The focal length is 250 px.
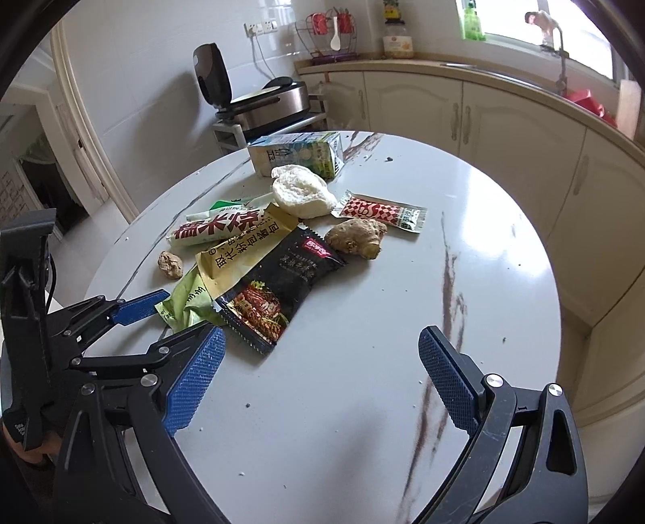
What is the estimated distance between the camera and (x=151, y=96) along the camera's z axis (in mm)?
684

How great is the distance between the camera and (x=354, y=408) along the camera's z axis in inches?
4.69

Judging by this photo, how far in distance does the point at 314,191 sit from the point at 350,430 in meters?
0.182

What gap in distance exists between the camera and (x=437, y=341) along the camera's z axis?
9.4cm

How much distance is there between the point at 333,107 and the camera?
101.1 cm

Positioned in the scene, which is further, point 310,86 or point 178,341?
point 310,86

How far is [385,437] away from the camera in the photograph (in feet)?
0.342

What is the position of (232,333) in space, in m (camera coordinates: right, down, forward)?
(-0.062, 0.053, 0.165)

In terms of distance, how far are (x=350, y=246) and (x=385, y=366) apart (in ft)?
0.292

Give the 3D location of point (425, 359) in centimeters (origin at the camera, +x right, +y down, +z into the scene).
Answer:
(4.9, 4.7, 10.2)

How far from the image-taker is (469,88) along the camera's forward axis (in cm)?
53.9

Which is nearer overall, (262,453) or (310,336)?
(262,453)

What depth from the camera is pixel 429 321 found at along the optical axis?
0.479ft

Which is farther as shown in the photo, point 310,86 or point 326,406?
point 310,86

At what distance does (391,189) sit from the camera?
0.819ft

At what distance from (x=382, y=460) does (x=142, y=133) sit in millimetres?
1188

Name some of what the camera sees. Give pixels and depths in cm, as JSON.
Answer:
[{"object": "red-and-white checked sachet", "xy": [381, 212], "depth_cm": 21.7}, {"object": "half-eaten white bun", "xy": [300, 194], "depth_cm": 20.9}]

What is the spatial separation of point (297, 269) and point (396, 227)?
3.76 inches
